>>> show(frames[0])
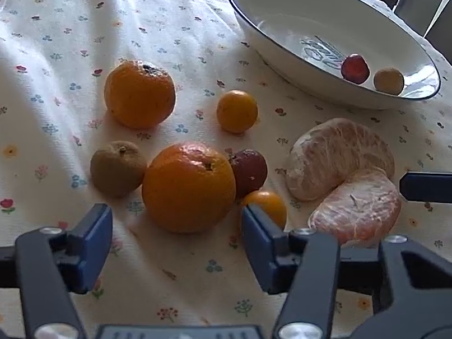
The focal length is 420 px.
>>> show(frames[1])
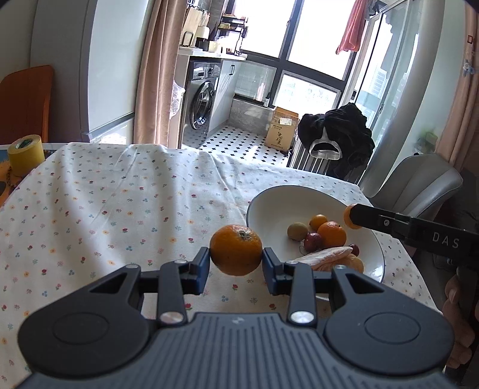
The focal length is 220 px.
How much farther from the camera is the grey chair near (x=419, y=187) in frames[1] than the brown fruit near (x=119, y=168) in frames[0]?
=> 64.4cm.
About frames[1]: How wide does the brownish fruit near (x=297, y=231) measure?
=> ~3.0cm.
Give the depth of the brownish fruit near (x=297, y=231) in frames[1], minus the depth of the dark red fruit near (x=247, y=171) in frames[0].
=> 8.8cm.
